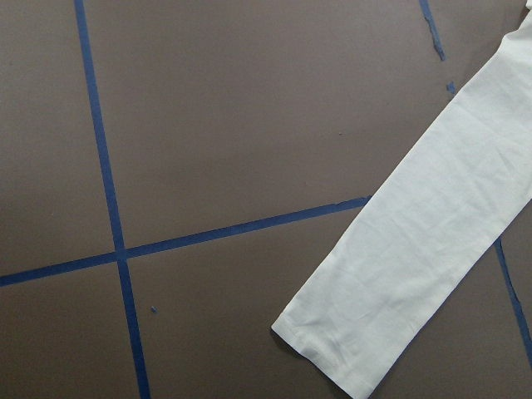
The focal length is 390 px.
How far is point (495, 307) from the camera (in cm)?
41.5
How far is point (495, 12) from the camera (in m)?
0.47
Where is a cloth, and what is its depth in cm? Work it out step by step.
Pixel: (460, 184)
Endpoints: (396, 168), (489, 244)
Apparent size = √((489 − 396)² + (244 − 168)²) = 120 px
Physical size ≈ 13.2 cm
Distance from the camera = focal length × physical size / apparent size = 390 × 13.2 / 120 = 42.9 cm
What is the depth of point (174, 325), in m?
0.39
